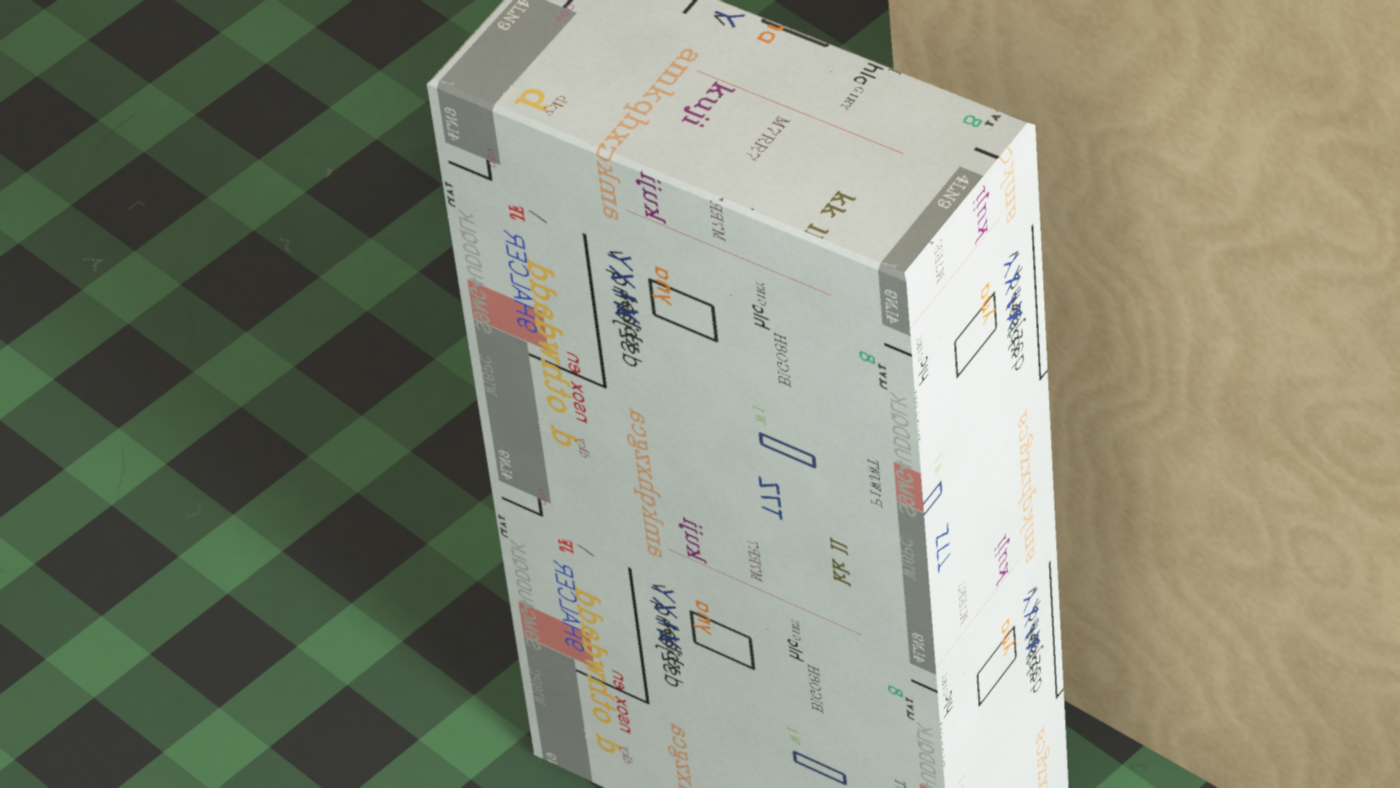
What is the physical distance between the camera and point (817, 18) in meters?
1.113

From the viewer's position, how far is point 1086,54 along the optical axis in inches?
34.23

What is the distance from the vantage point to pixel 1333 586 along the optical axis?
91.7 centimetres

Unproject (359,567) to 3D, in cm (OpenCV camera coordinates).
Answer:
(-6.1, 3.1, 102.8)

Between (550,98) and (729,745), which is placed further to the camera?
(729,745)

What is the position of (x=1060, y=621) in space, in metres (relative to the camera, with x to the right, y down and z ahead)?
(0.062, 0.039, 0.979)

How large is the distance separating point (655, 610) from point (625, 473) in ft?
0.108

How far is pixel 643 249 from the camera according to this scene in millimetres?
871

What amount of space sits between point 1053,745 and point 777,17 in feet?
0.676

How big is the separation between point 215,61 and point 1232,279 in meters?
0.299

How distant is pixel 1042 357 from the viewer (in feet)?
2.934

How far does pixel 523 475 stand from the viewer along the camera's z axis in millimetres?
935

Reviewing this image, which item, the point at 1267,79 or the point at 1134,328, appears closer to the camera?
the point at 1267,79

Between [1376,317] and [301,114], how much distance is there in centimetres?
30.5

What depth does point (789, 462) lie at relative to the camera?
88.8cm

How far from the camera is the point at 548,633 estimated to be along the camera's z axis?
96.5 centimetres

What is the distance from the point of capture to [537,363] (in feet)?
2.984

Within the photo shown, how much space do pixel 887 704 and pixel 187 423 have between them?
7.45 inches

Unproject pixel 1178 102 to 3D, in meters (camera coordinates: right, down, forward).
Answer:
(0.072, -0.044, 0.862)

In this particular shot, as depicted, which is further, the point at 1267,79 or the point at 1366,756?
the point at 1366,756

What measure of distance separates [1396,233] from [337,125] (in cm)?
31.1
